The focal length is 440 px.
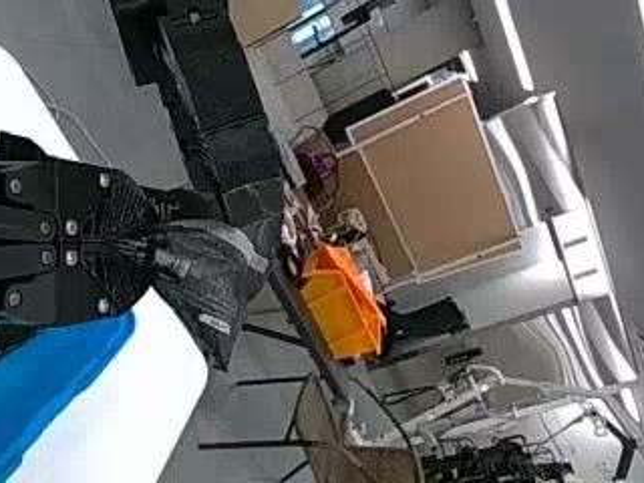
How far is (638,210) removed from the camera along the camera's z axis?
3578 millimetres

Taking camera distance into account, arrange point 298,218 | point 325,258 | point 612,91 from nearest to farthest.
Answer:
point 325,258 → point 298,218 → point 612,91

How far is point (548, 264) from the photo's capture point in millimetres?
4891

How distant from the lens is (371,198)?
140.88 inches

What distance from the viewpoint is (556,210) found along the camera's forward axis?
4.24 meters

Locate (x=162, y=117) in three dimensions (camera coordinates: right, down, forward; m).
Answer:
(-1.001, -0.774, 2.660)

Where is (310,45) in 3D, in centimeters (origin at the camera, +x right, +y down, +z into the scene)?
(-11.8, -199.4, 441.5)

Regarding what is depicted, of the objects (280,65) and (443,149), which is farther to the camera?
(280,65)

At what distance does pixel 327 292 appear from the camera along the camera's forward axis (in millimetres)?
1344

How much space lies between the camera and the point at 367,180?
11.608ft

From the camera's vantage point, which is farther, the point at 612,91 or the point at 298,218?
the point at 612,91

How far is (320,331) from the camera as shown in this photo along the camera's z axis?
4.662 feet

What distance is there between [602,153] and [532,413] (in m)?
2.51

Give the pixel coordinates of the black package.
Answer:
(208, 280)

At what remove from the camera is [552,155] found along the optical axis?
13.565 ft

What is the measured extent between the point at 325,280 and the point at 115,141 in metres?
1.42

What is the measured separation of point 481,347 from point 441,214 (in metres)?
1.82

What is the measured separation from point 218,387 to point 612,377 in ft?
14.28
